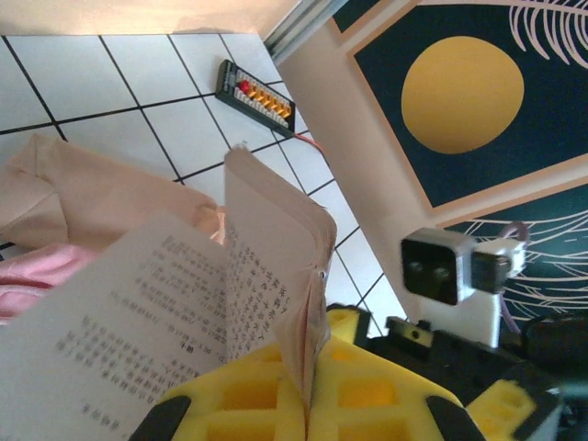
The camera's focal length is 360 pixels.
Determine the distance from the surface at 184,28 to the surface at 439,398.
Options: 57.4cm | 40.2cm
57.4cm
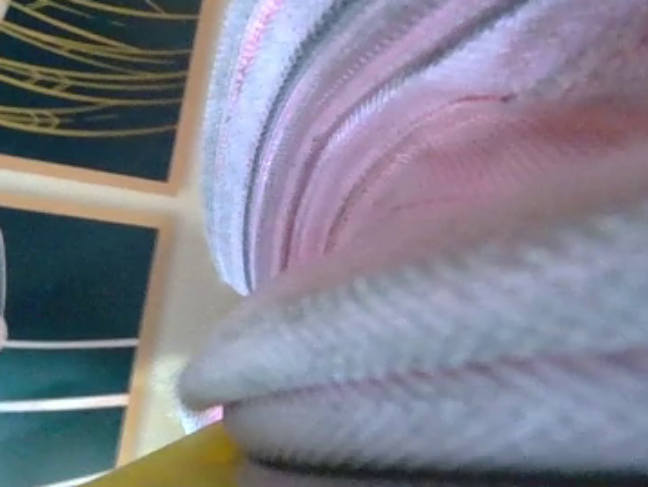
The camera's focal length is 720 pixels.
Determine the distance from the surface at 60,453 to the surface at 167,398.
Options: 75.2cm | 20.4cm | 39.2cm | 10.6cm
10.6cm
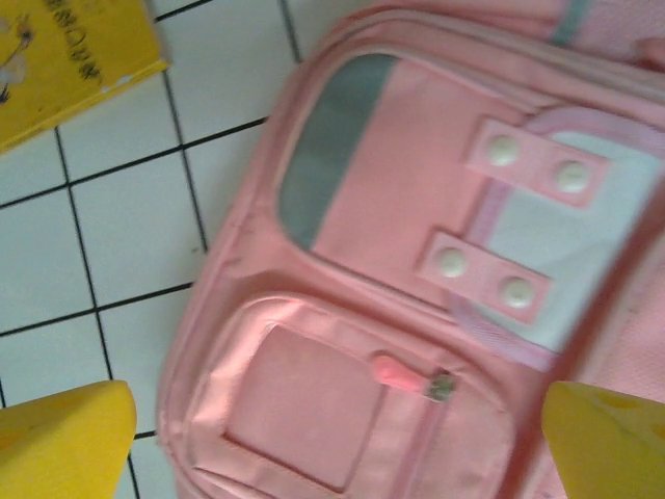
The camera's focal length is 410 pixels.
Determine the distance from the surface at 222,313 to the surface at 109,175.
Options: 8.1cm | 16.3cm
16.3cm
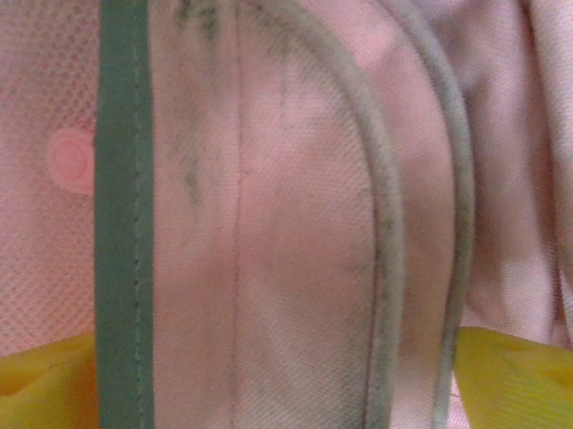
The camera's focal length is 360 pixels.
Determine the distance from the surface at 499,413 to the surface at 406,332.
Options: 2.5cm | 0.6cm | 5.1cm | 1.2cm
2.5cm
